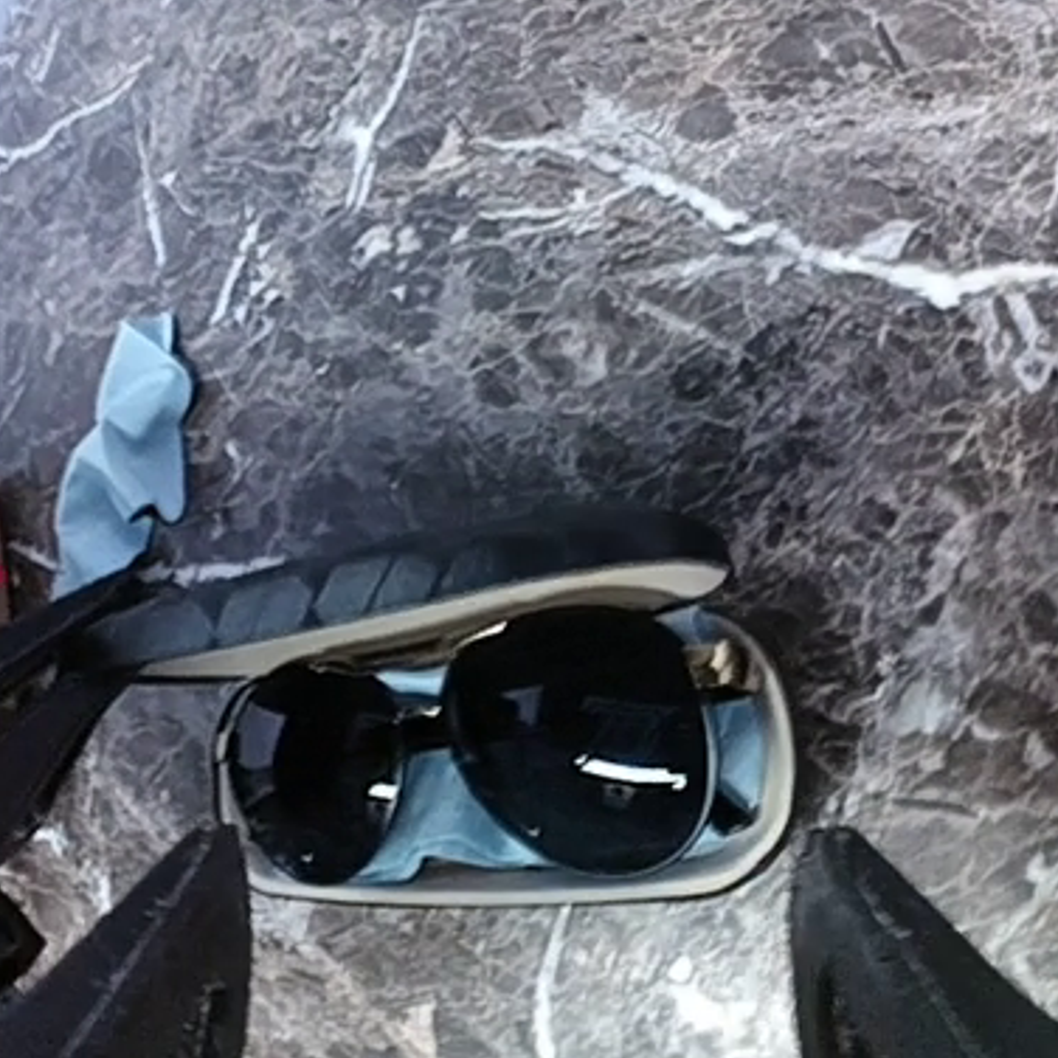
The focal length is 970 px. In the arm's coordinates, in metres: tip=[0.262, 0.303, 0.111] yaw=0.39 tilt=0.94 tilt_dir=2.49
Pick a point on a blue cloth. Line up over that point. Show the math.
Blue cloth: pixel (128, 468)
Where the gripper would land: (799, 801)
Error right in the picture ≈ -0.220 m
Error up in the picture ≈ 0.095 m
Picture right, in the arm's axes = (cos(yaw), sin(yaw)) = (cos(0.39), sin(0.39)) = (0.925, 0.380)
Picture up, in the arm's axes = (-sin(yaw), cos(yaw)) = (-0.380, 0.925)
Move = error right × picture right + error up × picture up = -0.220 × (0.925, 0.380) + 0.095 × (-0.380, 0.925) = (-0.240, 0.004) m
Goal = tip + move = (0.262, 0.303) + (-0.240, 0.004) = (0.022, 0.307) m
Length of the move = √((-0.240)² + 0.004²) = 0.240 m
Lined up before moving (within 0.02 m)? 0.240 ≥ 0.02, so no
